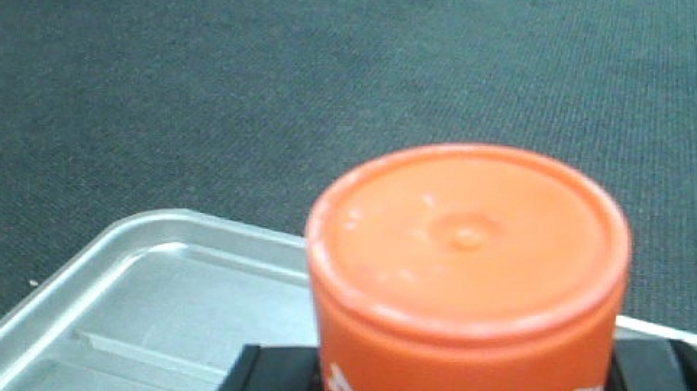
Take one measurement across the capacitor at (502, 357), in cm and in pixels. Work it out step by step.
Actual size ≈ 3.7 cm
Opposite edges: (320, 357), (610, 357)
Apparent size = 610 - 320 = 290 px
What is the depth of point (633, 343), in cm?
10.5
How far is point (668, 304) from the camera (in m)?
0.21
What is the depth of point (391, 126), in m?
0.28
